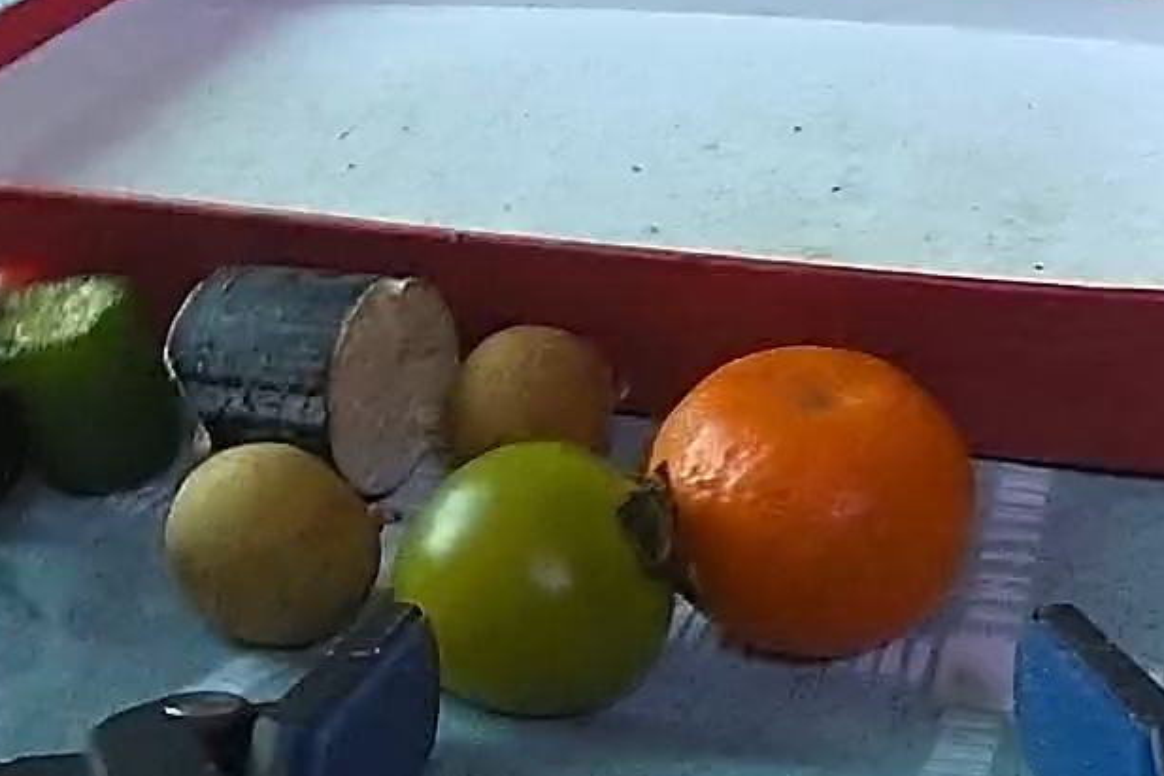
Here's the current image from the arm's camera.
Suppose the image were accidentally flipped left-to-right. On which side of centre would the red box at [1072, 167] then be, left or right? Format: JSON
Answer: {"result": "left"}
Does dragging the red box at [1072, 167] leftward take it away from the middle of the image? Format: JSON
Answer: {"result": "no"}
